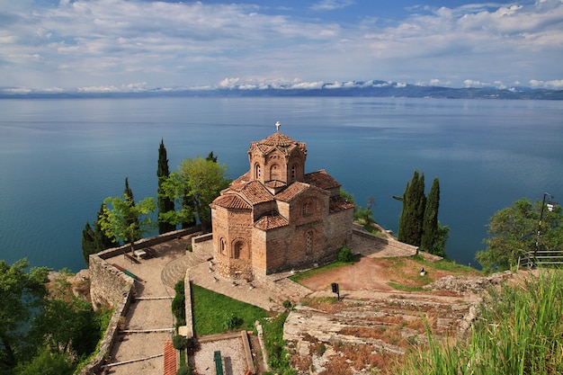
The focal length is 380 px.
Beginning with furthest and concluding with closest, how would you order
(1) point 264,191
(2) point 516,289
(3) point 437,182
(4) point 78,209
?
(4) point 78,209
(3) point 437,182
(1) point 264,191
(2) point 516,289

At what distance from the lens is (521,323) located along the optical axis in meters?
5.41

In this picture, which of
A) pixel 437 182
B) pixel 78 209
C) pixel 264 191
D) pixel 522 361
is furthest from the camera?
pixel 78 209

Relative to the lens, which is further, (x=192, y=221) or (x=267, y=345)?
(x=192, y=221)

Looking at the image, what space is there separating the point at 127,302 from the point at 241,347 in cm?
890

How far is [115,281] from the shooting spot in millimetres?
25766

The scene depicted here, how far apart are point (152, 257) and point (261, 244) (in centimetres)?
1098

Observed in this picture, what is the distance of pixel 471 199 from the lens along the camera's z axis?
59438 millimetres

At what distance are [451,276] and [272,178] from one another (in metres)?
12.4

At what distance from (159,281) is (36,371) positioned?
10005mm

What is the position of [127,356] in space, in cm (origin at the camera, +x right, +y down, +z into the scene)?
(-774, 848, 1895)

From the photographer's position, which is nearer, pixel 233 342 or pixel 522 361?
pixel 522 361

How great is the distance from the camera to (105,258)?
29234mm

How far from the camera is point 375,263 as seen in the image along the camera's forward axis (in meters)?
25.9

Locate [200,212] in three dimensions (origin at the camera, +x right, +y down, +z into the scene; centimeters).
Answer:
(-710, 220, 3297)

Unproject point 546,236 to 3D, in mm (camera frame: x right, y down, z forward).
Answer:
(17565, 3280, 25047)

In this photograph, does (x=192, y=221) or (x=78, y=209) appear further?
(x=78, y=209)

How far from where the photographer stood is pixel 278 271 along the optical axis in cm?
2370

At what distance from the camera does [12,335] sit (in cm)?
1939

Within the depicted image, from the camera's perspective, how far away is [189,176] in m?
32.9

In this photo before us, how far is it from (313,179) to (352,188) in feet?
129

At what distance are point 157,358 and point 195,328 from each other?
2.25m

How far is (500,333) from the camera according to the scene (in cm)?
559
